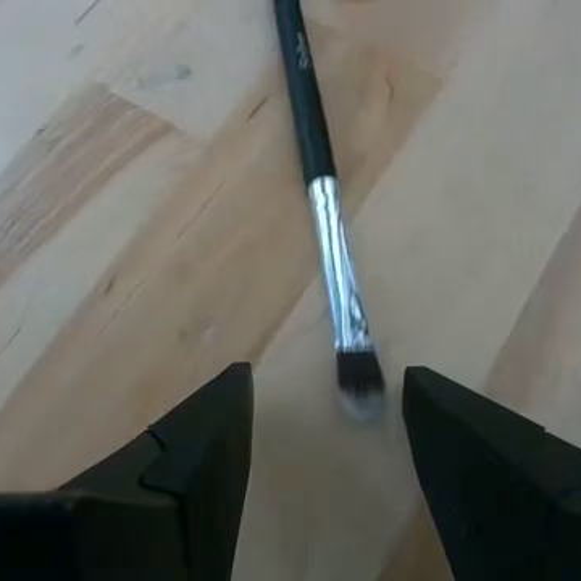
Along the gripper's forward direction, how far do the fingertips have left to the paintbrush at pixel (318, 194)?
3.2 centimeters

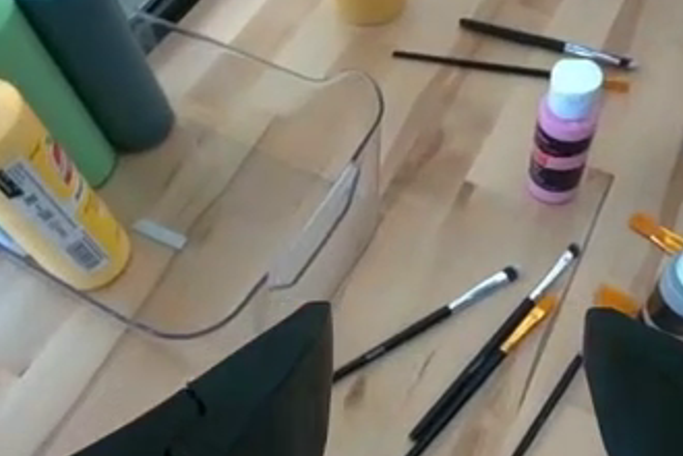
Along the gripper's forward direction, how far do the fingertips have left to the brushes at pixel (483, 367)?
22.1 centimeters

